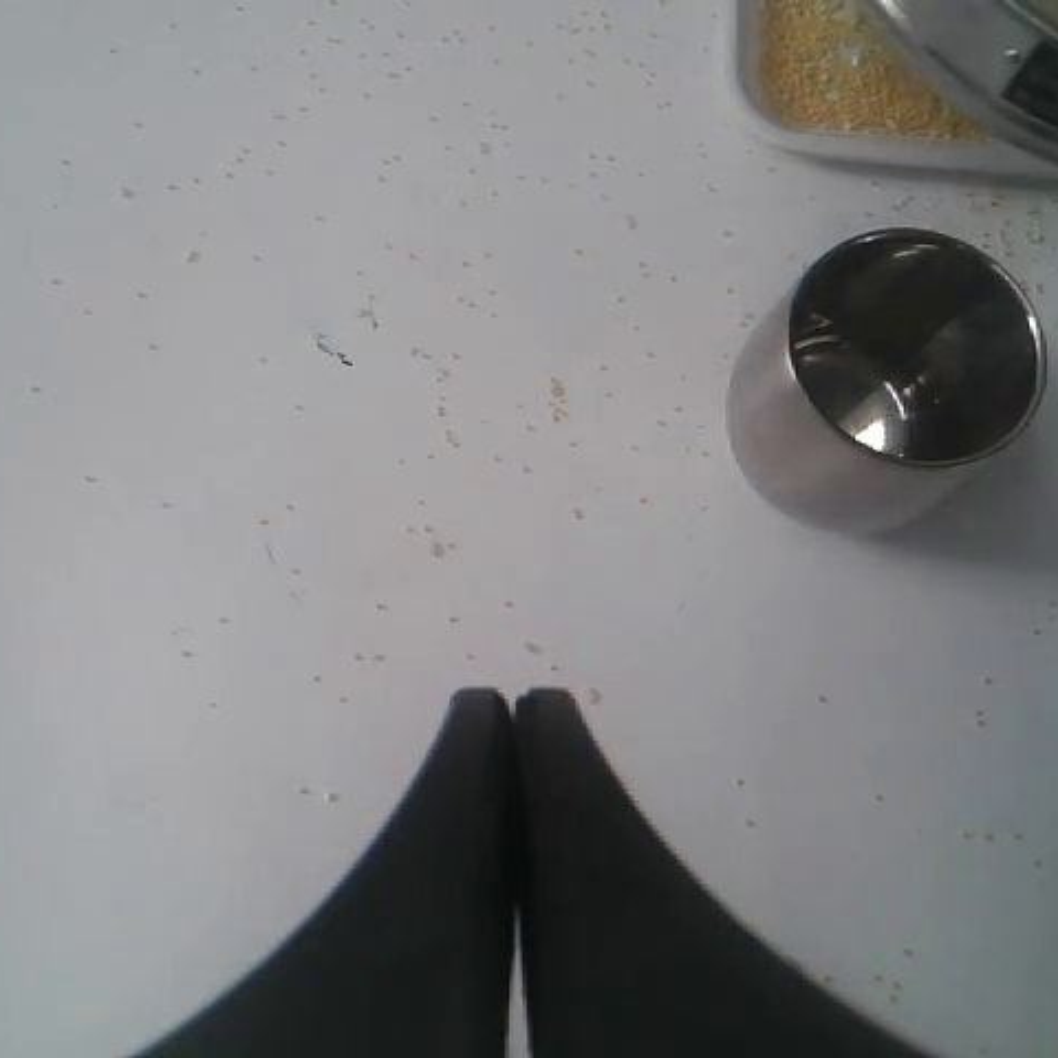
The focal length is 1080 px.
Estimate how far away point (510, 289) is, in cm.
35.9
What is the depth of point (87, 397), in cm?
34.3
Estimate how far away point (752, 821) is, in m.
0.31
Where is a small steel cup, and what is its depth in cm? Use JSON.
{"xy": [891, 373], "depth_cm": 33.6}
